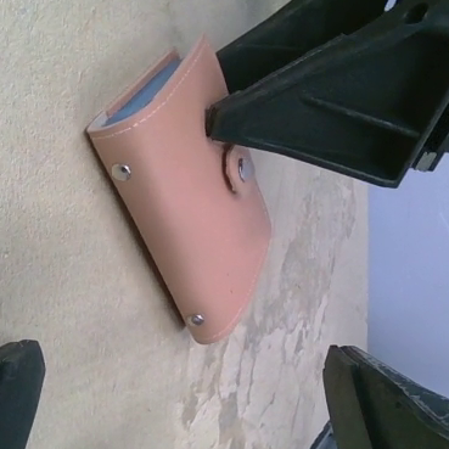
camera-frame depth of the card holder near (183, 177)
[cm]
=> It's about 19.3cm away.
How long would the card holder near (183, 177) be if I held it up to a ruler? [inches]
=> About 4.2in, I think.
